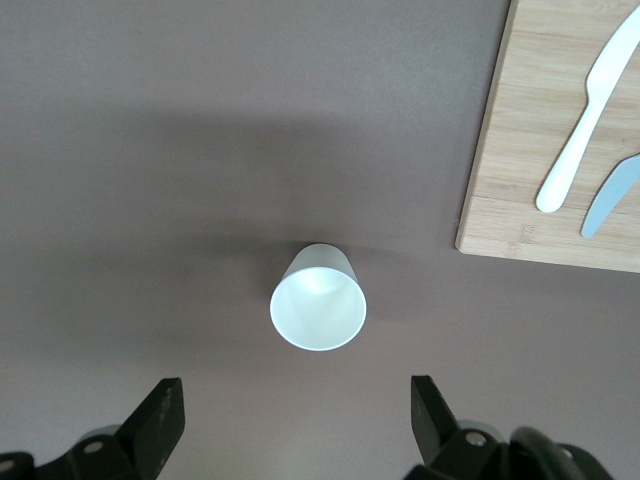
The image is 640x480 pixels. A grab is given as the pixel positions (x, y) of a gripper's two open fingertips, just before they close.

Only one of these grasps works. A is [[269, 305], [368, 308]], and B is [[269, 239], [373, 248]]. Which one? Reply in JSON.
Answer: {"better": "A", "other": "slips"}

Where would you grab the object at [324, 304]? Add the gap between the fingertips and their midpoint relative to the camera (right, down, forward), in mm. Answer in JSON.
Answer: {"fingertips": [[270, 281], [369, 288]], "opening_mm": 90, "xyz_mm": [-2, 40, 351]}

